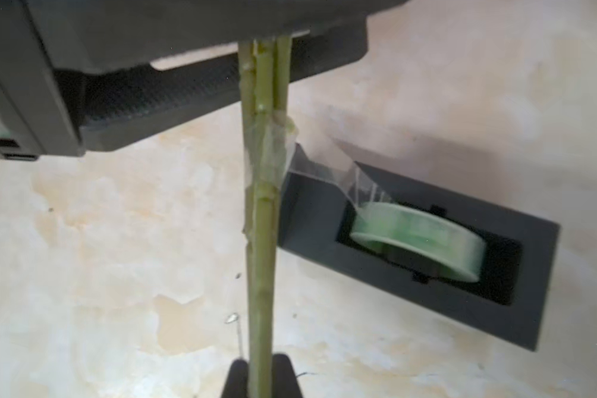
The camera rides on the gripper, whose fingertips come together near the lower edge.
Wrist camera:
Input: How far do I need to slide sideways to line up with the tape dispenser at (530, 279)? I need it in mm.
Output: It comes to 94 mm to the right.
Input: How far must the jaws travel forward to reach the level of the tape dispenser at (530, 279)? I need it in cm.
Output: Looks like 4.6 cm.
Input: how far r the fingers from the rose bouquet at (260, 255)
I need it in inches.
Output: Roughly 1.5 in.
